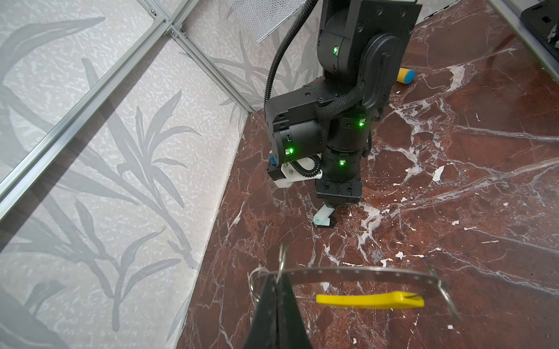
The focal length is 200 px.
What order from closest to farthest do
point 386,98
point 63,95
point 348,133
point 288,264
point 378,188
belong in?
1. point 386,98
2. point 348,133
3. point 378,188
4. point 288,264
5. point 63,95

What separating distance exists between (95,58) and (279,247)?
0.62 meters

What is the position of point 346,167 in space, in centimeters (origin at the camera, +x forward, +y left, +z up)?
(26.3, -9.1, 0.8)

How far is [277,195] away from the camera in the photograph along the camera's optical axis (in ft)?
1.62

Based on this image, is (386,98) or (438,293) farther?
(438,293)

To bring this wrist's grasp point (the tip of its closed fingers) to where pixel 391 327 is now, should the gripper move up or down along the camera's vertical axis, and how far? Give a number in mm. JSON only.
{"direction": "down", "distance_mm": 135}

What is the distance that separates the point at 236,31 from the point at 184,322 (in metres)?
0.80

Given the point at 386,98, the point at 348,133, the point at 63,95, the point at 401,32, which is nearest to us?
the point at 401,32

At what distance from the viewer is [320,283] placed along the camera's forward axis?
0.33 m

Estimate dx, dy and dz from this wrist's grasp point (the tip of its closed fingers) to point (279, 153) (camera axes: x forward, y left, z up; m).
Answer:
(0.121, -0.001, 0.071)

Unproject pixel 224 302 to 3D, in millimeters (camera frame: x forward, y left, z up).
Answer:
(436, 121, -268)

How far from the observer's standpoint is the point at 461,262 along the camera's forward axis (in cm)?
24.2

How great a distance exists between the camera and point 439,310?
23.5 cm

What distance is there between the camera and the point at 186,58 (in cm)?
68.7

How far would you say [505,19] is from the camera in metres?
0.35

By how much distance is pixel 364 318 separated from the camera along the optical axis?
10.75 inches

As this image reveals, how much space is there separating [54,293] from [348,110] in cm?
58.0

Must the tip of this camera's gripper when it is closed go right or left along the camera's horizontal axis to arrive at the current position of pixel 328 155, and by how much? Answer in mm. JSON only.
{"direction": "right", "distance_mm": 66}

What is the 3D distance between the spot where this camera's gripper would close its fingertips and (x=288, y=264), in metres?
0.31

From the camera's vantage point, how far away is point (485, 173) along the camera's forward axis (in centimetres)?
26.9

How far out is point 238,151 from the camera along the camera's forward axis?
73.0 centimetres

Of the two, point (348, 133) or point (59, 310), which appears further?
point (59, 310)

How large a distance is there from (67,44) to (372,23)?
2.121 ft

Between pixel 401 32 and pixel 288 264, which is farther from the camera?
pixel 288 264

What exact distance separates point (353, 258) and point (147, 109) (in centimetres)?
62.6

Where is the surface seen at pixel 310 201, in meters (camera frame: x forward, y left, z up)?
(0.424, -0.069, -0.056)

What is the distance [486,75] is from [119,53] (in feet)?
2.67
